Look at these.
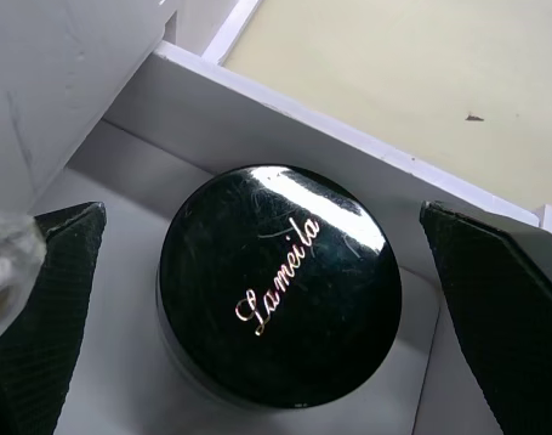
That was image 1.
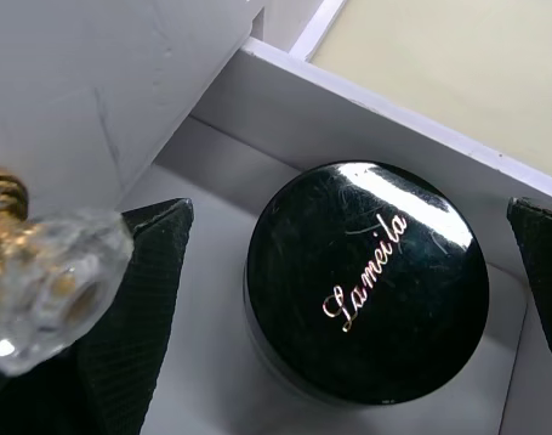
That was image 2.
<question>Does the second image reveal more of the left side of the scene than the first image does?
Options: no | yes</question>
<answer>yes</answer>
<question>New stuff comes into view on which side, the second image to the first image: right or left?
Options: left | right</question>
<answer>right</answer>
